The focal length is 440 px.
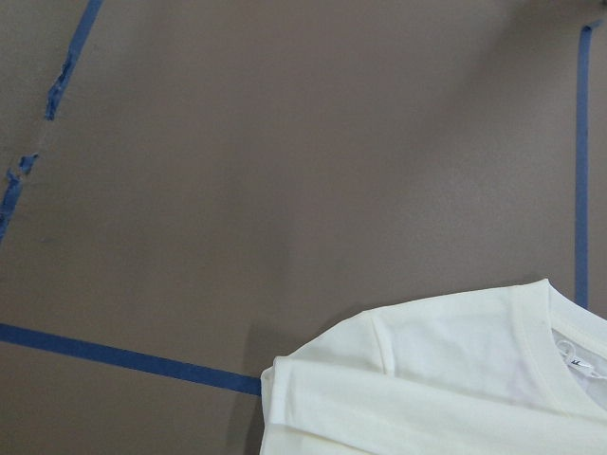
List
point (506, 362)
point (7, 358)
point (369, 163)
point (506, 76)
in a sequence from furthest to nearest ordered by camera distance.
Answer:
point (506, 76)
point (369, 163)
point (506, 362)
point (7, 358)

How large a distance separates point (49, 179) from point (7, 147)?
0.127 ft

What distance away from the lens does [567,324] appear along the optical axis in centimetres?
30.1

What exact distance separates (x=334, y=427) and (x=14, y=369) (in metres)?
0.193

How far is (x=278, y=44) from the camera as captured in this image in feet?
1.130

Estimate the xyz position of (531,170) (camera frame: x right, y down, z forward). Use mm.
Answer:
(173, -46, 336)

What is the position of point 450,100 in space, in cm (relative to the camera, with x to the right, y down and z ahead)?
(11.5, -10.2, 34.6)

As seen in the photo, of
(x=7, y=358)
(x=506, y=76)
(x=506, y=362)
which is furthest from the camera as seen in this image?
(x=506, y=76)

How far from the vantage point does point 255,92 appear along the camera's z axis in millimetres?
330

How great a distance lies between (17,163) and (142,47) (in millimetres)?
122

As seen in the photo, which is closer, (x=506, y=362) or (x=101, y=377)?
(x=101, y=377)

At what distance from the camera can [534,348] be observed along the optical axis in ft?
0.963

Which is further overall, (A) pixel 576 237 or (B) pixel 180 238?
(A) pixel 576 237

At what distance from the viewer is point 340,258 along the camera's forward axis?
300 mm

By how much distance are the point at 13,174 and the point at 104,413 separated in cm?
16.8

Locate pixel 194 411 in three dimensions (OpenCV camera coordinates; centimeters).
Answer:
(-6.5, 10.9, 26.4)

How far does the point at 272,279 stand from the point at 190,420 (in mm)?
98

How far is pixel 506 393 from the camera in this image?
0.927ft

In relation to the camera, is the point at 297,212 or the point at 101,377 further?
the point at 297,212

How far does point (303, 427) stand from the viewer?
263mm

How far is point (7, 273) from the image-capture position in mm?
276

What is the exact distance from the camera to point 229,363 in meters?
0.274

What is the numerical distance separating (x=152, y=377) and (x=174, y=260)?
0.073 meters
